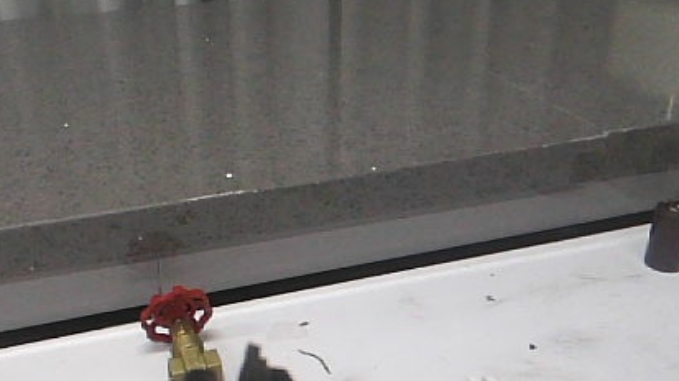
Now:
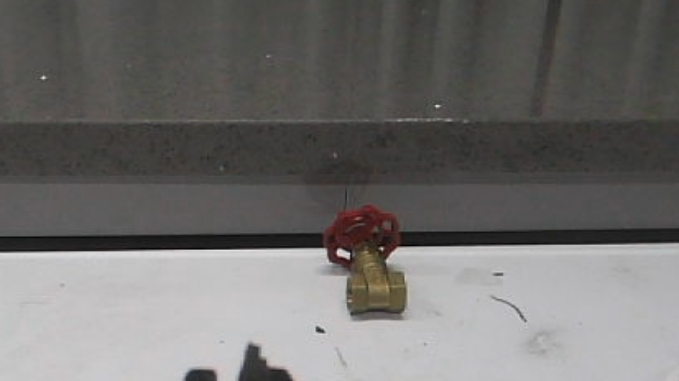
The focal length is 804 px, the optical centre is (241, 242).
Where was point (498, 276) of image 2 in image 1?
[304, 326]
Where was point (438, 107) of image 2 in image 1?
[230, 177]
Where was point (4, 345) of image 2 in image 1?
out of view
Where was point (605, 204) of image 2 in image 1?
[388, 239]
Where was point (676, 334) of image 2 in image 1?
[453, 363]
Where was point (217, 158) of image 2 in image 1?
[25, 259]
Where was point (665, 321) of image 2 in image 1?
[444, 350]
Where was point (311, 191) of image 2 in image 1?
[123, 272]
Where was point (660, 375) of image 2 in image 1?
out of view
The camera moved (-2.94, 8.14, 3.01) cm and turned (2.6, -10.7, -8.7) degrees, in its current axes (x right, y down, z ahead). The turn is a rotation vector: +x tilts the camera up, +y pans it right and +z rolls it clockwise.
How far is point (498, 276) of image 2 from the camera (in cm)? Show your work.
Same point in image 1: (304, 326)
Lens distortion: small
Corrected for the turn = (304, 326) rotated by (-2.6, 10.7, 8.7) degrees = (442, 387)
Parallax in y = 387 - 276 = 111 px
Pixels from centre = 387 - 242 = 145 px
Depth = (focal length × move down - pixels from centre × move ahead) / parallax = (804 × 8.14 - 145 × 3.01) / 111 = (6544.56 - 436.45) / 111 = 6108.11 / 111 = 55.0 cm
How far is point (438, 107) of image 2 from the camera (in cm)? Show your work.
Same point in image 1: (230, 177)
Lens distortion: small
Corrected for the turn = (230, 177) rotated by (-2.6, 10.7, 8.7) degrees = (388, 223)
Parallax in y = 223 - 107 = 116 px
Pixels from centre = 223 - 242 = -19 px
Depth = (focal length × move down - pixels from centre × move ahead) / parallax = (804 × 8.14 - (-19) × 3.01) / 116 = (6544.56 - (-57.19)) / 116 = 6601.75 / 116 = 56.9 cm
